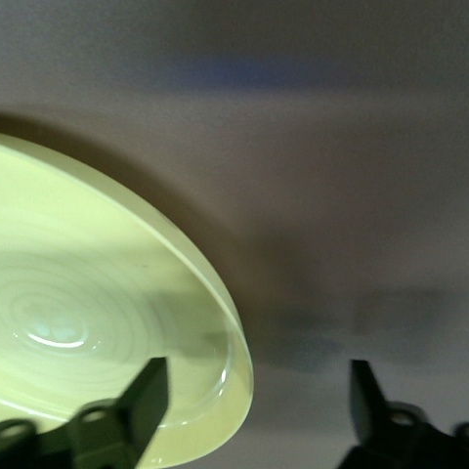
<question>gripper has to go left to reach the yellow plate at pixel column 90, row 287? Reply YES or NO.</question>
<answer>YES</answer>
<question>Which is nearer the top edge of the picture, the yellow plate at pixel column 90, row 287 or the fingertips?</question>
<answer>the yellow plate at pixel column 90, row 287</answer>
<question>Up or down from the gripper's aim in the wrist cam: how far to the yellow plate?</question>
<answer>up 4.2 centimetres</answer>
